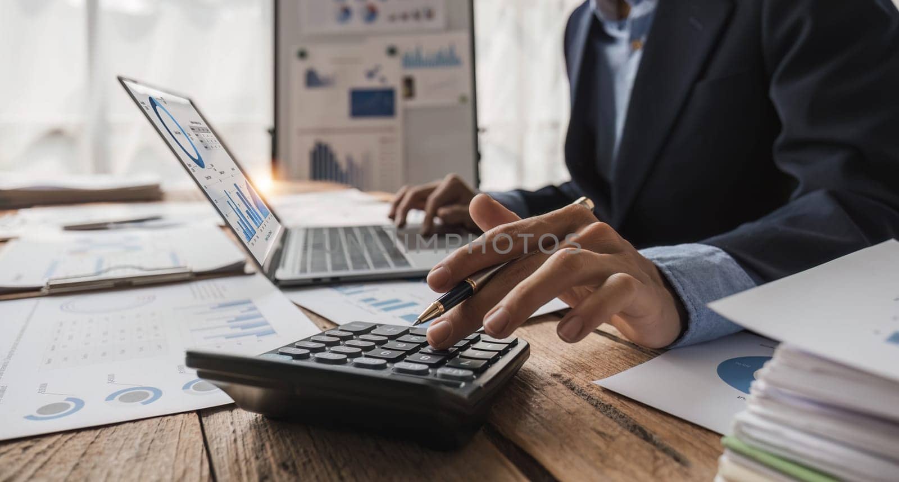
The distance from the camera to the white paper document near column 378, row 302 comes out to 23 in.
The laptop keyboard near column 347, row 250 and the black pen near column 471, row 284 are 13 in apart.
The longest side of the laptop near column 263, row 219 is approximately 12 in.
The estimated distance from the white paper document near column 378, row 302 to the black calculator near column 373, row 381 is 9 in.
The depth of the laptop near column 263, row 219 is 26 in.
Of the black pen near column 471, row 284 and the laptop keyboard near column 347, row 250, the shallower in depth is the black pen.
